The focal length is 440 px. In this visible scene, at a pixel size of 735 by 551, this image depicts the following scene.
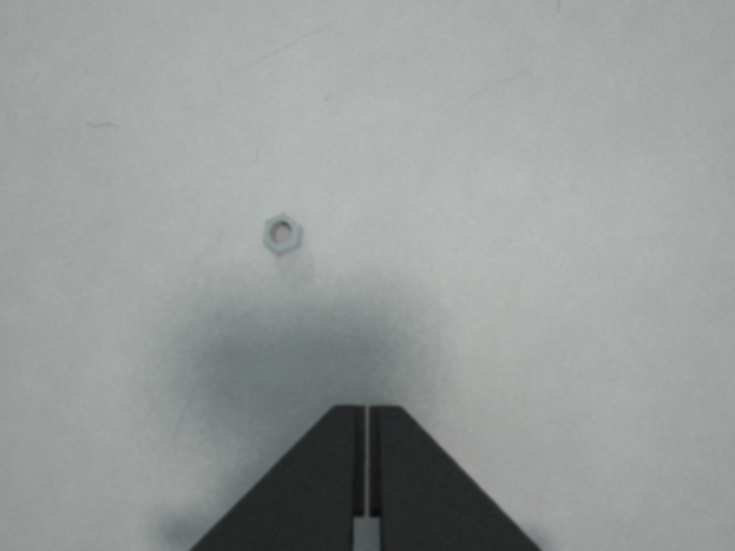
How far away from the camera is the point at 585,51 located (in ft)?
0.39

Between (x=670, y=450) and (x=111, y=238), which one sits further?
(x=111, y=238)

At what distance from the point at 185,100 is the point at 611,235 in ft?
0.42

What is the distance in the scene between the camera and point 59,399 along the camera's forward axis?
13.2cm

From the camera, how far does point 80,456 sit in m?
0.13

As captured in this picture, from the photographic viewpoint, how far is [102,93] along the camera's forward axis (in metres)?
0.14

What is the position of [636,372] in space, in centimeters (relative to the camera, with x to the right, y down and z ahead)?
(6.7, 2.4, 11.1)

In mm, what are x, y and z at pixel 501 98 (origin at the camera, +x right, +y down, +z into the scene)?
(37, -48, 120)

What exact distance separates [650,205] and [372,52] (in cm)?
8.6

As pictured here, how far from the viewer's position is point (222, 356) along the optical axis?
12.6 centimetres

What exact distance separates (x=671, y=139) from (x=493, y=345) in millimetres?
70

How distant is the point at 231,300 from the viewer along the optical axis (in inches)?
5.00

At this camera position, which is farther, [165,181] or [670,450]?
[165,181]

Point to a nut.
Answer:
[274, 228]

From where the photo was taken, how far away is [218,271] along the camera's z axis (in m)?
0.13

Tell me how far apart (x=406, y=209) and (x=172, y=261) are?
70 millimetres

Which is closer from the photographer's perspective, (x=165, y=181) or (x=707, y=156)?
(x=707, y=156)

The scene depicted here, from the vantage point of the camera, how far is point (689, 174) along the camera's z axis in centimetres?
11.2
